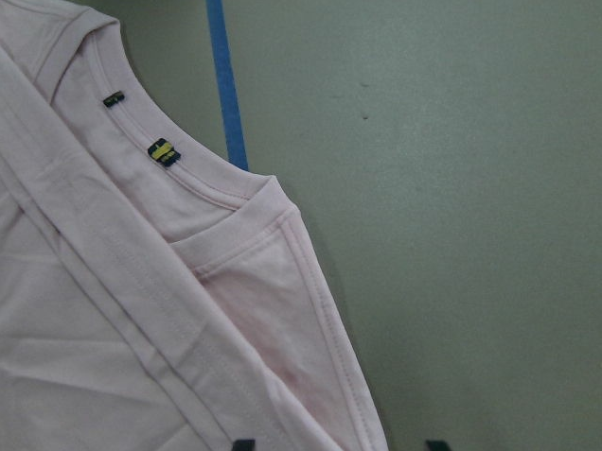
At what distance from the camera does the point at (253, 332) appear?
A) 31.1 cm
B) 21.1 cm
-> B
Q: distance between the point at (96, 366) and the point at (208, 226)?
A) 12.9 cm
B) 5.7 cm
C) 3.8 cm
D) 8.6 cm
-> D
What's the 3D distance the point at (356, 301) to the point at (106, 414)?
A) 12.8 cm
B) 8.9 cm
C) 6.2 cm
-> A
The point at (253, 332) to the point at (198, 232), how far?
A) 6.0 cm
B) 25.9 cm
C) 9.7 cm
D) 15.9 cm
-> A
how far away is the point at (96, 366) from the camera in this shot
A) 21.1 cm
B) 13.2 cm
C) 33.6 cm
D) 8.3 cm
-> A
